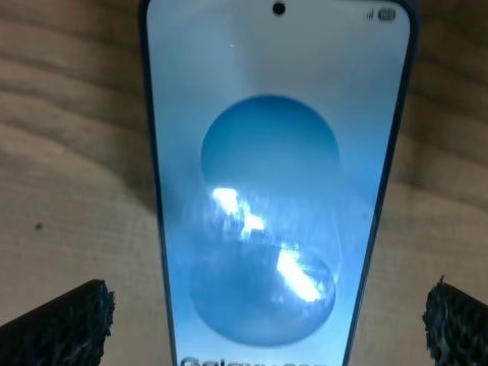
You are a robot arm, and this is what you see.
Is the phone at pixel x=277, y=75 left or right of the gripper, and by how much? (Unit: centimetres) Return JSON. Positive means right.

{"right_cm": 0.2}

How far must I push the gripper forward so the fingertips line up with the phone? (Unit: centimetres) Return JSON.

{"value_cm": 2.8}

